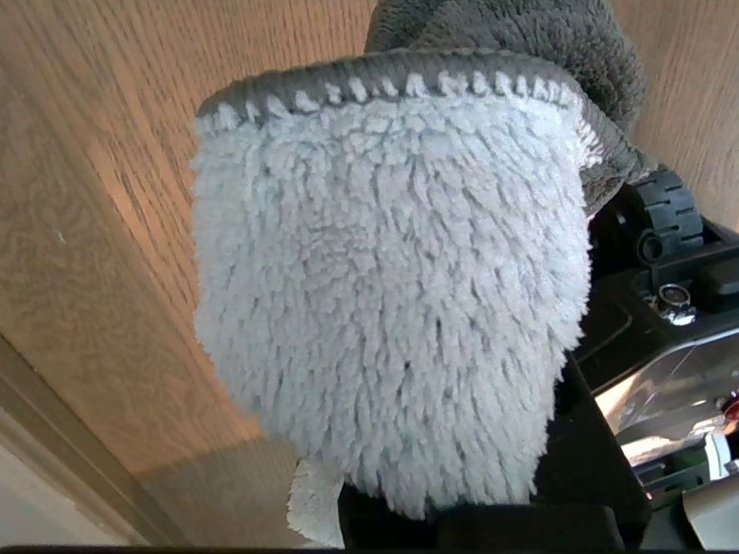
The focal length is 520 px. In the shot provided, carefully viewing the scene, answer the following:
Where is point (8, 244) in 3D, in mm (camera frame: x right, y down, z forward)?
(-276, -25, 425)

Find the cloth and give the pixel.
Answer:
(389, 306)

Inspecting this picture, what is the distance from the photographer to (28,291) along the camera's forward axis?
17.83 inches

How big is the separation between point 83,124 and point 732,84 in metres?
0.574

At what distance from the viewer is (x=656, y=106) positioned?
0.475 metres

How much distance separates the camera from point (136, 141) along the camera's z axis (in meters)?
0.400

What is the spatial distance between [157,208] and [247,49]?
14.8 cm

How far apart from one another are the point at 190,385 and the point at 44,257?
7.48 inches

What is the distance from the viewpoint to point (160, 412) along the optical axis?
57.2 centimetres

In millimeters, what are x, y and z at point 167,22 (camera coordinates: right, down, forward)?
(-133, -169, 357)

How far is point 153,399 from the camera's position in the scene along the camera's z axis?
1.826 ft

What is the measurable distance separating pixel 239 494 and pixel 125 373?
0.268m

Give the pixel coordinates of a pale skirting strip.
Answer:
[9,377]

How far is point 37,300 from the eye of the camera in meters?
0.460

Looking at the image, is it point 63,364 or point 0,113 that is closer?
point 0,113

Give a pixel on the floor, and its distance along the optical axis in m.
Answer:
(72,187), 0.410 m

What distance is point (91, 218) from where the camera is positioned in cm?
42.8

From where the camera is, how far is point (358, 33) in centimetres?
38.6

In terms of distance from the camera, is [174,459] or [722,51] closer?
[722,51]

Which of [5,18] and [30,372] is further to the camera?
[30,372]
